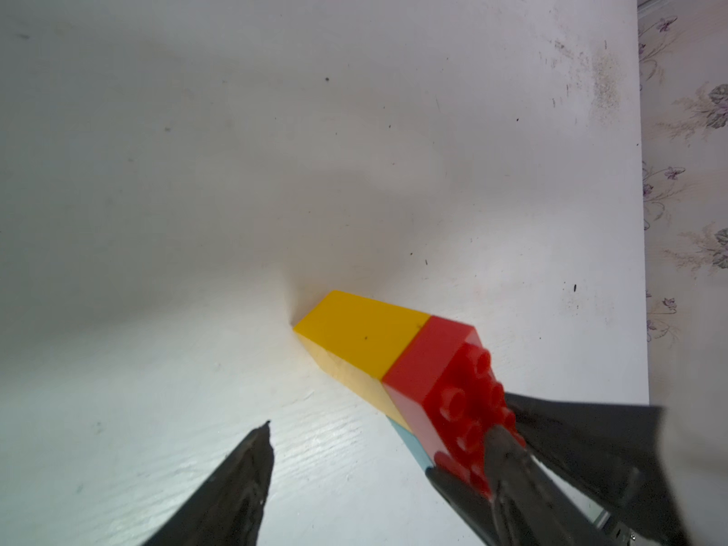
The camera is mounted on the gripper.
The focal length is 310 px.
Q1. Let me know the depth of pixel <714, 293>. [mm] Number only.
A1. 483

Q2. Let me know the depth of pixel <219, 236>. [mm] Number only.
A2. 153

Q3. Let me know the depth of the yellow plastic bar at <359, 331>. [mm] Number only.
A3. 140

